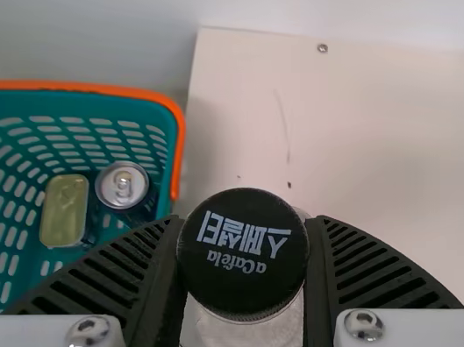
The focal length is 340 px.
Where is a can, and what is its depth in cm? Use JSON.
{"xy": [124, 190], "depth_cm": 36.4}
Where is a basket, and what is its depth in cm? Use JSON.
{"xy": [53, 128], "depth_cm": 41.7}
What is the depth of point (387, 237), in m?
0.383
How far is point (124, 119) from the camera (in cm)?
40.2
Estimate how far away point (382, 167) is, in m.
0.413
